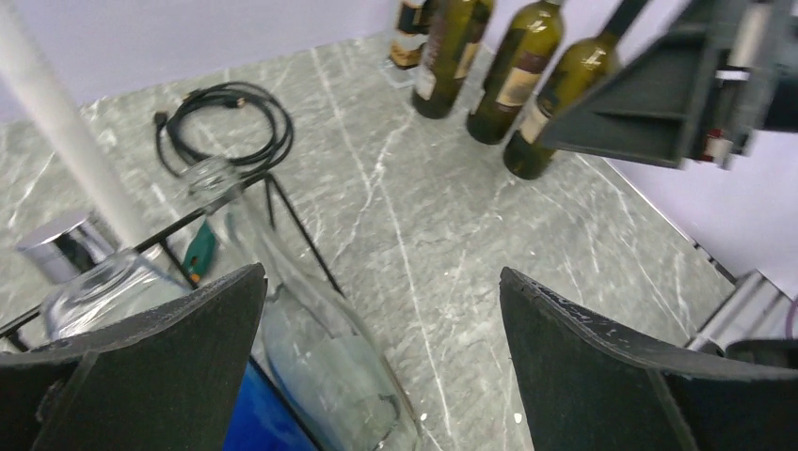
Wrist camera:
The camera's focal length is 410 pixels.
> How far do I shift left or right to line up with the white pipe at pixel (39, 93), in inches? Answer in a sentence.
The horizontal offset in the image from the tool tip to the white pipe at pixel (39, 93) is 8.1 inches left.
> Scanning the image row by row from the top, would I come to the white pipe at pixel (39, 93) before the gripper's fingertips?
Yes.
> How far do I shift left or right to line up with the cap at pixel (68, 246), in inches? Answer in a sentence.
The horizontal offset in the image from the tool tip to the cap at pixel (68, 246) is 5.7 inches left.
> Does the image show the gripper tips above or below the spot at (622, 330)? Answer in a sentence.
The gripper tips appear above the spot at (622, 330) in the image.
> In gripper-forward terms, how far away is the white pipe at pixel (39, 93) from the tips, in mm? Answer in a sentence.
The forward distance from the fingertips along the tool axis to the white pipe at pixel (39, 93) is 129 millimeters.
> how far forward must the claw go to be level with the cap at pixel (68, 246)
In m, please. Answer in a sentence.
Along the tool axis, the cap at pixel (68, 246) sits beyond the tool tip by 0.027 meters.
